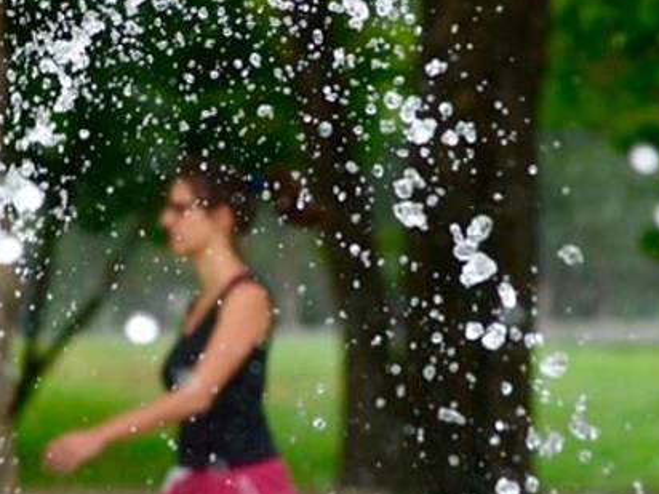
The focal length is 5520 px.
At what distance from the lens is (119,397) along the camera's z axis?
196 feet

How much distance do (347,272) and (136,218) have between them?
904 centimetres

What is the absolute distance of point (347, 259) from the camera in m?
28.1

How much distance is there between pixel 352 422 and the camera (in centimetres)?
2751

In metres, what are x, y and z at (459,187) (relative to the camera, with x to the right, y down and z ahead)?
(0.56, -0.25, 23.58)

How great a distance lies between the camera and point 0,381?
14.9m

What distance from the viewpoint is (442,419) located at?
2383cm

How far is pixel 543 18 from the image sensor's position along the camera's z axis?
24288mm

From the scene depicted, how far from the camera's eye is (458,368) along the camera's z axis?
23.8 m

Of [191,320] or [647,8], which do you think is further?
[647,8]

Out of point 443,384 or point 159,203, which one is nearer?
point 443,384

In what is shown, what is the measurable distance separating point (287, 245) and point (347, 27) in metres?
49.8

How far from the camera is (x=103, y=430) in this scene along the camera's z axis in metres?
12.2

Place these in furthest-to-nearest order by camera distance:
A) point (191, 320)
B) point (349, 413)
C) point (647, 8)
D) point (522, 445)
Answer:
1. point (647, 8)
2. point (349, 413)
3. point (522, 445)
4. point (191, 320)

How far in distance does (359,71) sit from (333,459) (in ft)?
31.9

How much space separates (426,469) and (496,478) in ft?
1.07

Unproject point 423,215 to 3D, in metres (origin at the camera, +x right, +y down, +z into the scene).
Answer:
(0.41, -0.14, 24.42)

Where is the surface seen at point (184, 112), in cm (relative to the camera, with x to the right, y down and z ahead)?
(-70, -65, 2669)

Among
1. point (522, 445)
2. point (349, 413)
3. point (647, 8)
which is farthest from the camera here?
point (647, 8)

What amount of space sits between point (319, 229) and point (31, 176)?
508 centimetres

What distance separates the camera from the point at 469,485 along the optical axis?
76.9 ft

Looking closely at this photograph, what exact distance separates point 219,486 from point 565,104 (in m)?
29.3

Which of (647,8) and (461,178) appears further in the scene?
(647,8)
